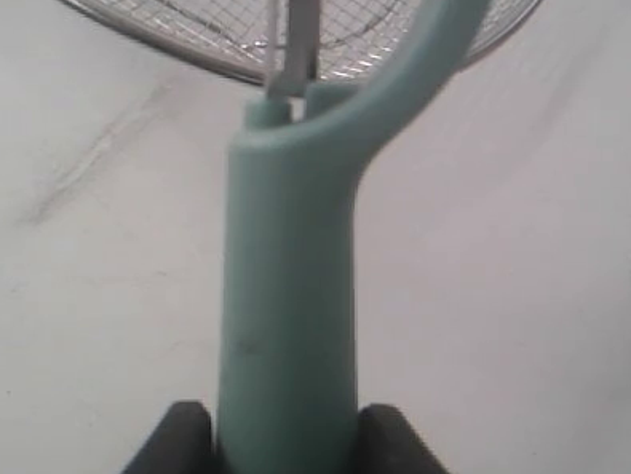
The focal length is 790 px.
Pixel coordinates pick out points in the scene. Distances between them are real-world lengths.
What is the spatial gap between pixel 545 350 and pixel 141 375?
16.2cm

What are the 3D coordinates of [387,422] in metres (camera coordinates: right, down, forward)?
(0.010, 0.025, 0.108)

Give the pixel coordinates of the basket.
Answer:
(170, 26)

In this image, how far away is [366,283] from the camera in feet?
1.04

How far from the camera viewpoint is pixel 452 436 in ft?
1.01

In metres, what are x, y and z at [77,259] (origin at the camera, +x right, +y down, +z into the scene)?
(-0.092, 0.009, 0.301)

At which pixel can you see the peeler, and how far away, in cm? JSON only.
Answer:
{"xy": [291, 321], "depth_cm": 10.4}

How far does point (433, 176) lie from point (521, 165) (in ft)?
0.13

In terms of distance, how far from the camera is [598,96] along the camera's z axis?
0.36 meters

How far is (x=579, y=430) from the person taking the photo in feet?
1.04

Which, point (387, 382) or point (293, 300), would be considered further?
point (387, 382)

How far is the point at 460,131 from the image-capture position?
0.34 meters

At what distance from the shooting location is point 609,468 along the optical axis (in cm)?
31.6

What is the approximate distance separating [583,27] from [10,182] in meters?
0.26

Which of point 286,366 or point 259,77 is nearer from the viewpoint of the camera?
point 286,366

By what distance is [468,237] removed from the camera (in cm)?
33.1

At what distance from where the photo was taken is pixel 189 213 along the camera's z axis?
0.31 m

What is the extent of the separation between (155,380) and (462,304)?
12.6cm

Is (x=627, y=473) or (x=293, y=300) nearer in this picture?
(x=293, y=300)
